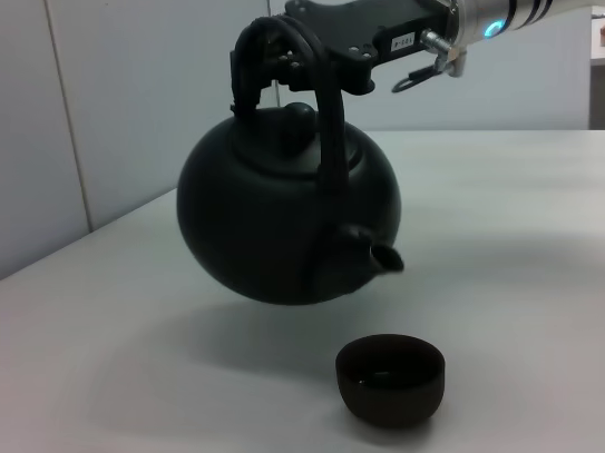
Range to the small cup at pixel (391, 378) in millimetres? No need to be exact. 346 mm
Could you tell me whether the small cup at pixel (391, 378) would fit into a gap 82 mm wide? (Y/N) Y
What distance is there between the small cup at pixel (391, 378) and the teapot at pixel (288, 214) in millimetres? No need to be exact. 101 mm
